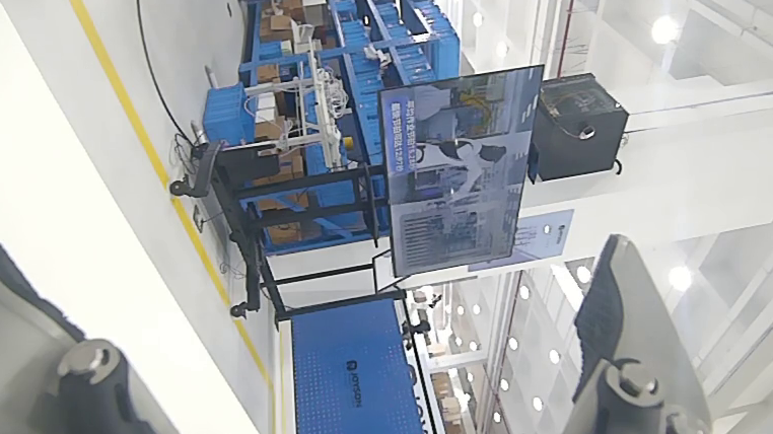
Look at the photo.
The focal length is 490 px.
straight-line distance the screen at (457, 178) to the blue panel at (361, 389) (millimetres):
1870
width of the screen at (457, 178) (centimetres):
85.9
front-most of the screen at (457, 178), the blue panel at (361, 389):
screen
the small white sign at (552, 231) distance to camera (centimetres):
395.6
